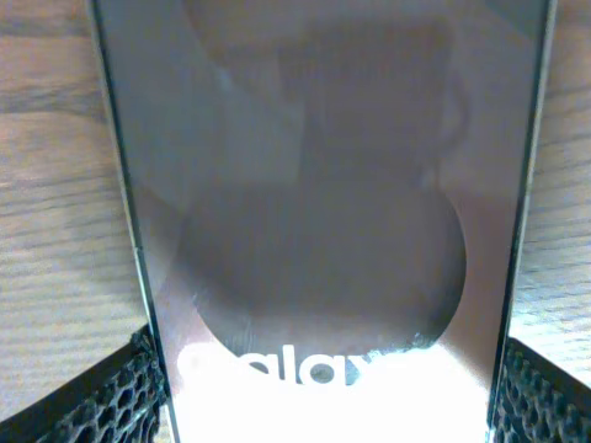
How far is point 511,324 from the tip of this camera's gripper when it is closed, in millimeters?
48

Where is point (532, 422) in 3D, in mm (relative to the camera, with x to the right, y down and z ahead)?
(49, 42, 79)

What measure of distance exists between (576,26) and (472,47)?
0.02m

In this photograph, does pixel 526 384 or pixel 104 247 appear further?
pixel 104 247

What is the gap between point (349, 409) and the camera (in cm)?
9.2

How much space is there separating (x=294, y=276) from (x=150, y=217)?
34 millimetres

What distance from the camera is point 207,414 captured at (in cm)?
9.7

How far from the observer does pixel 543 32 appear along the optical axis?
0.07 m

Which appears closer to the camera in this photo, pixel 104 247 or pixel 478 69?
pixel 478 69

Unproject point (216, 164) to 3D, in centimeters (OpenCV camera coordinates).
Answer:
(-1.6, -1.2, 8.2)

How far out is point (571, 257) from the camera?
89 millimetres

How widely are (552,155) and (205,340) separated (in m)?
0.09

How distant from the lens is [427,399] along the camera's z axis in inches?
3.54

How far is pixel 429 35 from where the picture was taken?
0.07 metres

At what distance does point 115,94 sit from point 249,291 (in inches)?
1.91

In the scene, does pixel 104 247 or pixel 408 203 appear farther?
pixel 104 247

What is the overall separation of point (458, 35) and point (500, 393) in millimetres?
81

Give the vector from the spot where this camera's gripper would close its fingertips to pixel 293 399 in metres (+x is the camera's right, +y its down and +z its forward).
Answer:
(-0.008, 0.007, -0.003)

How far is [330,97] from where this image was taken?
7.6 centimetres

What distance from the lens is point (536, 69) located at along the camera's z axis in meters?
0.07

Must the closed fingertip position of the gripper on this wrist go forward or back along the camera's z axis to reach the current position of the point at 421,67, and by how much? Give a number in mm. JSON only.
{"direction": "back", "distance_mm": 22}

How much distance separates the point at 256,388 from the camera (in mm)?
93

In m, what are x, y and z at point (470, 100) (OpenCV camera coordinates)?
(0.034, -0.024, 0.075)

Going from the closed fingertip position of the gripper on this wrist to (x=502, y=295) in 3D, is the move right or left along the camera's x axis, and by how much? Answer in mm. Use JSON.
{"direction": "right", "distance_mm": 39}

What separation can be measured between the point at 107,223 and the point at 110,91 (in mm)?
32
